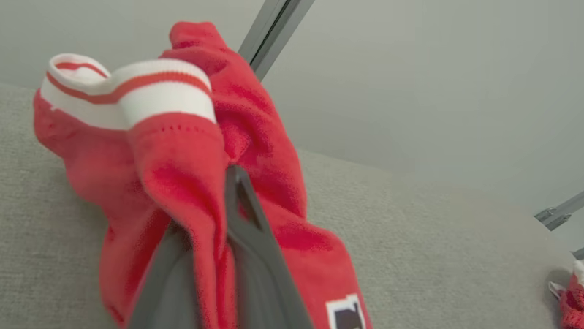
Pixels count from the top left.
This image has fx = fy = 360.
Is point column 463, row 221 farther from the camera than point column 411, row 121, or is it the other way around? point column 411, row 121
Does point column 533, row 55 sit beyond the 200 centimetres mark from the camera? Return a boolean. false
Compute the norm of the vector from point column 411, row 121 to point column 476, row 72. 13.9 centimetres
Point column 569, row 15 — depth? 66.5 centimetres
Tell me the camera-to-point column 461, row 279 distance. 33.3 centimetres
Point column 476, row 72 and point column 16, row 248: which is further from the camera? point column 476, row 72
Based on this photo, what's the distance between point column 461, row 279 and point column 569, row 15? 58.0 centimetres
